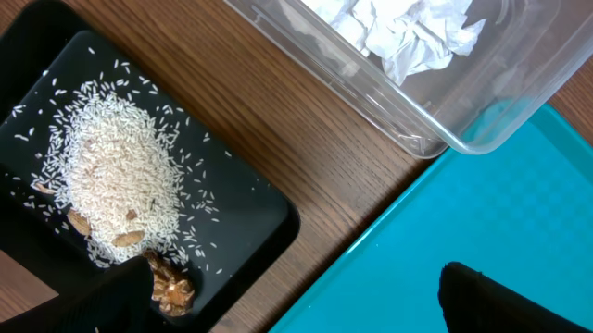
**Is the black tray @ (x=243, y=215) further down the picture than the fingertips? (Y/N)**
N

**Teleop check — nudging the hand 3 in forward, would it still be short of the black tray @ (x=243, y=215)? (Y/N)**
Y

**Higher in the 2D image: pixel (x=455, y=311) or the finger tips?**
The finger tips

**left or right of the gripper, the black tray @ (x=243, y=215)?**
Left

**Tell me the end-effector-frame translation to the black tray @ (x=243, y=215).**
Left 2.0 in, down 3.7 in, forward 6.5 in

